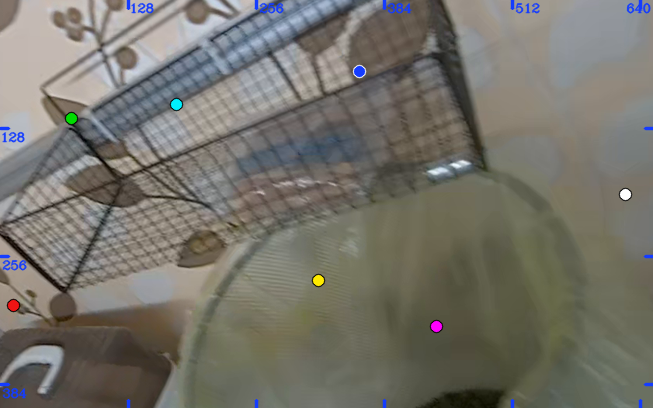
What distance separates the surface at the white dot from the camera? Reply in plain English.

From where the picture was taken, the surface at the white dot is about 53.6cm away.

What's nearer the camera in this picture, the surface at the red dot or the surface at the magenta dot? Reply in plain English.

Between the surface at the red dot and the surface at the magenta dot, the lens is nearest to the surface at the magenta dot.

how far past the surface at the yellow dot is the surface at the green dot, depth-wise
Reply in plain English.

Seen from the camera, the surface at the green dot lies further off than the surface at the yellow dot by about 8.9cm.

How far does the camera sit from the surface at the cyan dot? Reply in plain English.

The surface at the cyan dot has a depth from the camera of 48.4cm.

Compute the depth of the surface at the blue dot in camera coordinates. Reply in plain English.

The surface at the blue dot is at a depth of 47.5cm.

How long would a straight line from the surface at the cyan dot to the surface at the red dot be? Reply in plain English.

Measured point to point, the surface at the cyan dot and the surface at the red dot are 54.1cm apart.

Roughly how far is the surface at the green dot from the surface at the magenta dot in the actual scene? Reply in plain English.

The distance of the surface at the green dot from the surface at the magenta dot is about 42.3cm.

